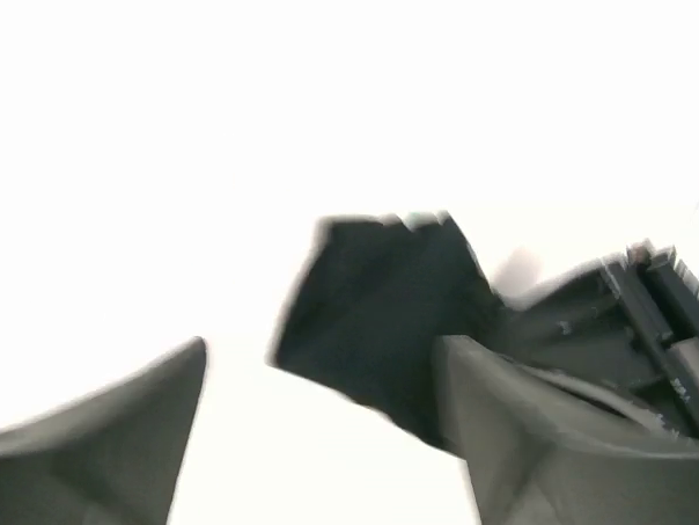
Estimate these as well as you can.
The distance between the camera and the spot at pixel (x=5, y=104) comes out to 16.2 centimeters.
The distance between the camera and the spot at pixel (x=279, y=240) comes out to 21.4 centimeters.
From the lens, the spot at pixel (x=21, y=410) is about 17.9 centimeters away.
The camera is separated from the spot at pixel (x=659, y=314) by 18.6 centimeters.
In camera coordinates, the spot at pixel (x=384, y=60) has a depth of 22.3 centimeters.
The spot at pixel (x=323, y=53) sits 20.9 centimeters from the camera.
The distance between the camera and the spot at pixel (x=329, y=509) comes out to 25.1 centimeters.
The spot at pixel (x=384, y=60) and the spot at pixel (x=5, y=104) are 15.9 centimeters apart.
